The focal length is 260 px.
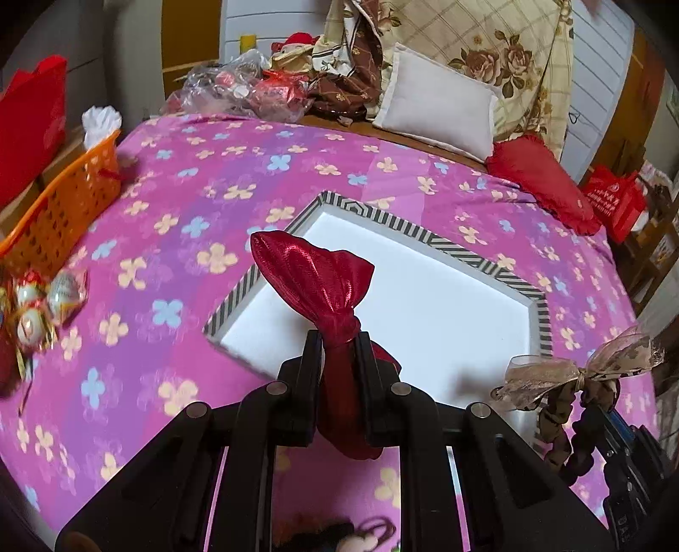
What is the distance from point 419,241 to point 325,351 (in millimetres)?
243

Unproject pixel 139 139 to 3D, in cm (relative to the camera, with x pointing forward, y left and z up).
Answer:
(41.7, 45.9, 32.4)

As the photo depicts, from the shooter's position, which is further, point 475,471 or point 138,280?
point 138,280

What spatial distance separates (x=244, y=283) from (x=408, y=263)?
0.191m

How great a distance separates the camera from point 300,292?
11.7 cm

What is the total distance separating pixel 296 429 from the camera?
63mm

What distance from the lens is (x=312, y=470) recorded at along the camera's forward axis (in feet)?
0.543

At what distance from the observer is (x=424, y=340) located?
0.818 feet

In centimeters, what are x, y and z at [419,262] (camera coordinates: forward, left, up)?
(31.3, -10.3, 1.9)

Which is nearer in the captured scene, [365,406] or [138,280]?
[365,406]

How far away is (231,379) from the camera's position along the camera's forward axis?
0.203 metres

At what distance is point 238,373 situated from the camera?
207 millimetres

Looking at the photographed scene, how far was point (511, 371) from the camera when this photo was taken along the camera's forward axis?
0.141 m

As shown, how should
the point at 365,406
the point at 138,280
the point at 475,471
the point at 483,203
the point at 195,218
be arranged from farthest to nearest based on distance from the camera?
the point at 483,203 > the point at 195,218 > the point at 138,280 > the point at 365,406 > the point at 475,471

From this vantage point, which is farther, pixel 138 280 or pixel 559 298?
pixel 559 298

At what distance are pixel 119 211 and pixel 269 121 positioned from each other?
16.61 inches

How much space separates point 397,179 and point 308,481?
1.485ft

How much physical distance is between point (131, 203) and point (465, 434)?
19.20 inches

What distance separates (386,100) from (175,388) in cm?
87.7

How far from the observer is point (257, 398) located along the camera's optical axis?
70 mm

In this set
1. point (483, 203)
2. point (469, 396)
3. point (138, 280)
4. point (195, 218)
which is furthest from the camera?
point (483, 203)

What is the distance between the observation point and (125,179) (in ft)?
1.148

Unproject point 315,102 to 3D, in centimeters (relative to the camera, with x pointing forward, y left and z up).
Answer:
(67.4, 6.4, 53.7)
